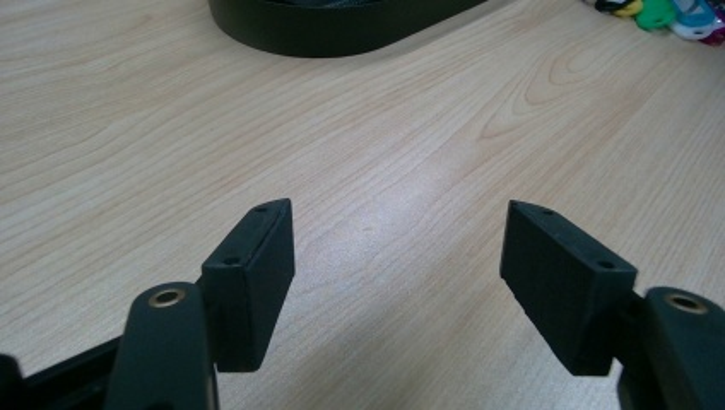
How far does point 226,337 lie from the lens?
2.78 inches

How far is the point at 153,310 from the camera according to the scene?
6.3cm

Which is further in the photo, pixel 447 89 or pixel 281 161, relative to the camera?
pixel 447 89

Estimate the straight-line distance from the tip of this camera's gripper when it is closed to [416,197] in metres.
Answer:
0.054

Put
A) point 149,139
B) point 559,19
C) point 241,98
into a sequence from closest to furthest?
point 149,139, point 241,98, point 559,19

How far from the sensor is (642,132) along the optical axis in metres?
0.201

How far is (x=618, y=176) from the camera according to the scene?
18.0 cm

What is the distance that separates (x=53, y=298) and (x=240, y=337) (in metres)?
0.100

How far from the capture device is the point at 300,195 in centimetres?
16.1

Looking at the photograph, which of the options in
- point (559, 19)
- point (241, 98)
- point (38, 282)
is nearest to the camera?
point (38, 282)

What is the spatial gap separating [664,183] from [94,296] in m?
0.250

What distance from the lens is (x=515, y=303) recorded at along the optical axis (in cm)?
13.6

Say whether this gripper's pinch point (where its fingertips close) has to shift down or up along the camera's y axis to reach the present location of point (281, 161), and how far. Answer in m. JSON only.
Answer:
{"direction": "up", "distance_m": 0.027}

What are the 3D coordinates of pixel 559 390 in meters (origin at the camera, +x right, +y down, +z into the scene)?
(0.065, 0.060, 0.119)

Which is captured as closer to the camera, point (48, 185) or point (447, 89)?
point (48, 185)

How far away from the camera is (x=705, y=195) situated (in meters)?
0.175

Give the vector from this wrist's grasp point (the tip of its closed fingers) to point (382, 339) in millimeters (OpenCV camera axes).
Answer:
(-3, 39, 13)

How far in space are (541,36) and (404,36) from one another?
10.1cm

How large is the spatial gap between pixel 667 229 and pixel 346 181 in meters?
0.144

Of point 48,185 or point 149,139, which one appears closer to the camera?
point 48,185

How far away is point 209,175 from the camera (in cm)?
16.5

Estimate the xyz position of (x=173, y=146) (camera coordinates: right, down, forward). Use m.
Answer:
(-0.088, -0.028, 0.174)

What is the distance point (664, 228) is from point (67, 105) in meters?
0.291

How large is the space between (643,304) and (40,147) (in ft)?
0.744

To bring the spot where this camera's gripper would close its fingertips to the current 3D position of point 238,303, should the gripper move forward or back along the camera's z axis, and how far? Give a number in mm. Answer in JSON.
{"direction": "back", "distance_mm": 43}

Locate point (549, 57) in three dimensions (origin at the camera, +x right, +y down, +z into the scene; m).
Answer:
(0.126, -0.098, 0.244)

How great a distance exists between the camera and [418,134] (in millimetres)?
189
